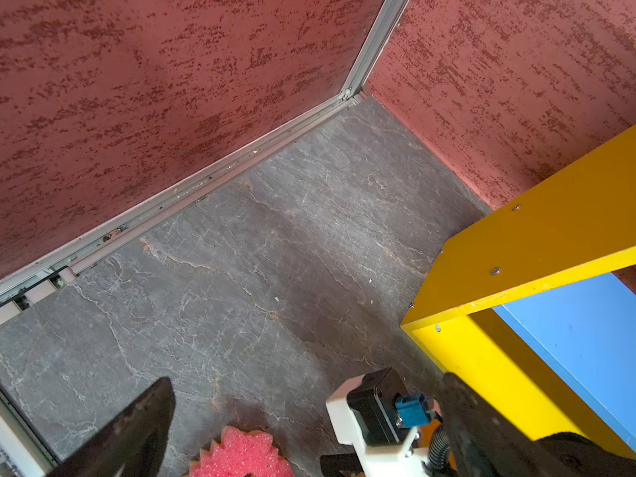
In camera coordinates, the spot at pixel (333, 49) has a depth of 48.8 cm.
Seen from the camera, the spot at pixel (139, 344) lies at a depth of 25.6 cm.
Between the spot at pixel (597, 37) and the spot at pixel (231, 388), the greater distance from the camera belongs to the spot at pixel (597, 37).
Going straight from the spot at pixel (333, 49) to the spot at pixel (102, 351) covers 53.7 cm.
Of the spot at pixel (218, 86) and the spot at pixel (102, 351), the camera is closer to the spot at pixel (102, 351).
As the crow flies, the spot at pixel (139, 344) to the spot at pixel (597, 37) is 71.4 cm.
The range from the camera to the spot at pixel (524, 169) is 55.6 cm.
